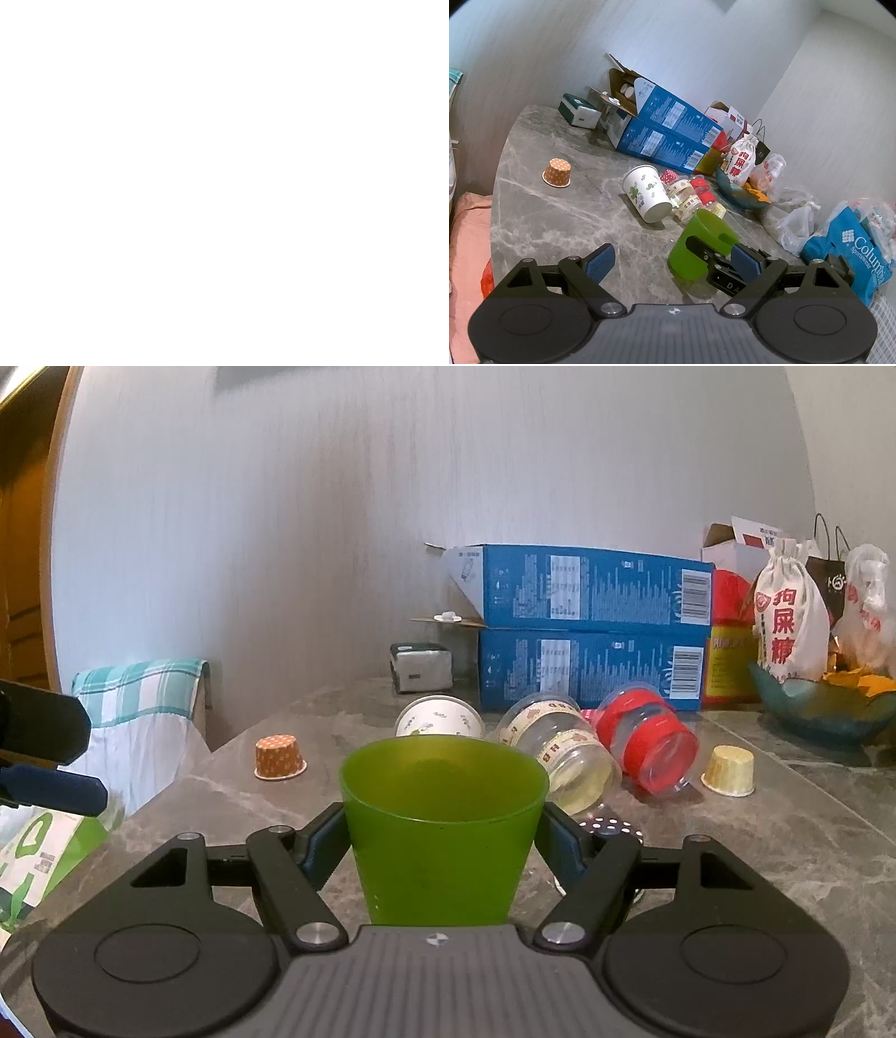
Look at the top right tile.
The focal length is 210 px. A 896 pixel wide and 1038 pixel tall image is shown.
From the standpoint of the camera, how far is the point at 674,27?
57.0 cm

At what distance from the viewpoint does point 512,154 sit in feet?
0.881

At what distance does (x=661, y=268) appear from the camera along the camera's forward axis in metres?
0.265

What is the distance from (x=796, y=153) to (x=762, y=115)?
0.324 m

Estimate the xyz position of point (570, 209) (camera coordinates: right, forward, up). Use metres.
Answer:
(-0.138, 0.259, -0.014)

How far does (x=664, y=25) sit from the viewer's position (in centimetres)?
54.9

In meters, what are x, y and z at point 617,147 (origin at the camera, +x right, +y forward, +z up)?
(-0.146, 0.531, 0.135)

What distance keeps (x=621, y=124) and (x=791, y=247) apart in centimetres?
65.8

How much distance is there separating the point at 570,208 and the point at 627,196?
0.126 meters

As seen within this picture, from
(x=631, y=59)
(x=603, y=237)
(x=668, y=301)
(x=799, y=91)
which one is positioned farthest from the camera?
(x=799, y=91)

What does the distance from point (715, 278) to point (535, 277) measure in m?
0.154

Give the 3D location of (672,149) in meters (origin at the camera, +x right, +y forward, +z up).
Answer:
(0.001, 0.619, 0.149)

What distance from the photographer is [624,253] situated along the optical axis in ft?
0.823

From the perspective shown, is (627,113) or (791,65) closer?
(627,113)

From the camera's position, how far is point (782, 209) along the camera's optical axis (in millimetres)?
710

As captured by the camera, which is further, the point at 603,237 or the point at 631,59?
the point at 631,59

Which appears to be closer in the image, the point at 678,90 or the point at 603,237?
the point at 603,237

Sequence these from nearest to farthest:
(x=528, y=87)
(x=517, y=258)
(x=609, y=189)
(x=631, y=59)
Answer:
(x=517, y=258) → (x=609, y=189) → (x=528, y=87) → (x=631, y=59)

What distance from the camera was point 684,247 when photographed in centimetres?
25.0

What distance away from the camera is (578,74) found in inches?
21.03

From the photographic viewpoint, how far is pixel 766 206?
2.271ft

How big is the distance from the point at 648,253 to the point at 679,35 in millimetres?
756

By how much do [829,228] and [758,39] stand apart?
0.938 m
